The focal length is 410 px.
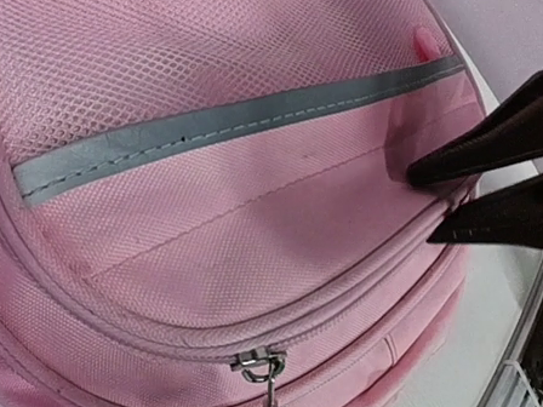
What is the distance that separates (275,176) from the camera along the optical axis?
0.357ft

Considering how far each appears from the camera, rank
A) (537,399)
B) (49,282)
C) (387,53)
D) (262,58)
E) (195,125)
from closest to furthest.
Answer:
(49,282) < (195,125) < (262,58) < (387,53) < (537,399)

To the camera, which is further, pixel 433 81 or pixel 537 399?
pixel 537 399

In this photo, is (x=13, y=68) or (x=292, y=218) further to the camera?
(x=292, y=218)

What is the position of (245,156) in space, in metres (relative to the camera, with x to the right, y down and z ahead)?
(-0.007, -0.012, 0.103)

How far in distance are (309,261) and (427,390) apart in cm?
24.4

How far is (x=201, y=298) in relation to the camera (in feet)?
0.291

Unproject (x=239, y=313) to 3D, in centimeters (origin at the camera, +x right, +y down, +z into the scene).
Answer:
(-0.7, 2.5, 9.1)

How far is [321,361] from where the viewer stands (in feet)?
0.422

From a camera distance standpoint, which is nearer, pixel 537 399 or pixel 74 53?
pixel 74 53

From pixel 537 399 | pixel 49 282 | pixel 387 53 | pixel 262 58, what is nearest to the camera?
pixel 49 282

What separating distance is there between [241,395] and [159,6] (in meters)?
0.110

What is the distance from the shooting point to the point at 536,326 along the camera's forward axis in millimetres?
352

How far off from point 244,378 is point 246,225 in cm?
4.2

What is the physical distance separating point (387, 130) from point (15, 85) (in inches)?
4.51

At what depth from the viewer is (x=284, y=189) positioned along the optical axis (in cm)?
11.0

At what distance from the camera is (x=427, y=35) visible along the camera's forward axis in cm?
15.8

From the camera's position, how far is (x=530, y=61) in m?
0.427

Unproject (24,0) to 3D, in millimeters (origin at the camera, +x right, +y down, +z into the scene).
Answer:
(-60, -50, 80)

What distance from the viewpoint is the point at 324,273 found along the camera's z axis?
107 millimetres

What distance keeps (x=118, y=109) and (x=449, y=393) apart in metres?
0.324

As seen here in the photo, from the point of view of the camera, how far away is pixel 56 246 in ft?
0.245

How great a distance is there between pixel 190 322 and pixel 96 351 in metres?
0.023
